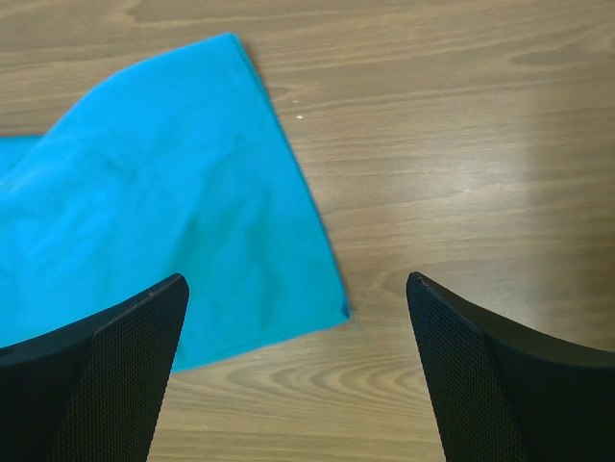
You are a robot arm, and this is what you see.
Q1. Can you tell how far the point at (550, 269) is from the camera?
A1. 242mm

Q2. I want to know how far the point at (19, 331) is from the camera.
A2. 297mm

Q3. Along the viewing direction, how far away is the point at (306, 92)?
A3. 263mm

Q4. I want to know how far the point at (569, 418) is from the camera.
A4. 57mm

